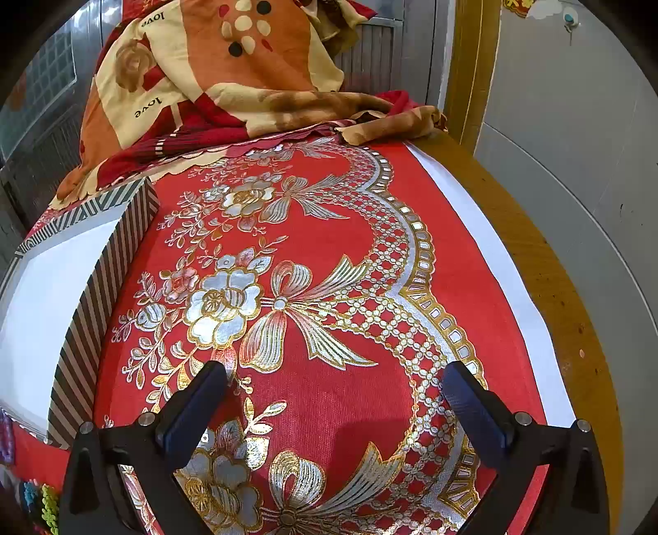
**the spot at pixel x=360, y=294 vs the spot at pixel x=390, y=368, which is further away
A. the spot at pixel x=390, y=368
B. the spot at pixel x=360, y=294**
B.

**How far from the spot at pixel x=360, y=294 is the spot at pixel x=239, y=467?
A. 0.04 metres
B. 0.11 metres
C. 0.18 metres
D. 0.07 metres**
B.

**Which object lies further away from the lens, the spot at pixel x=334, y=336 or the spot at pixel x=286, y=95?
A. the spot at pixel x=286, y=95
B. the spot at pixel x=334, y=336**
A.

**How much more distant than the spot at pixel x=327, y=445 is the spot at pixel x=380, y=312?
A. 0.07 metres
B. 0.04 metres**
B.

**What's the camera depth reading for the spot at pixel x=239, y=467?
A. 0.09 metres
B. 0.06 metres
C. 0.13 metres**
A.

**How long would a straight line from the spot at pixel x=286, y=95 to the spot at pixel x=334, y=336 be?
A. 0.63 metres
B. 0.16 metres
C. 1.27 metres
D. 0.32 metres**
D.

**Could you work out the distance between the spot at pixel x=380, y=312 and the spot at pixel x=327, y=445?
A. 0.23 metres
B. 0.08 metres
C. 0.04 metres
D. 0.13 metres**
B.

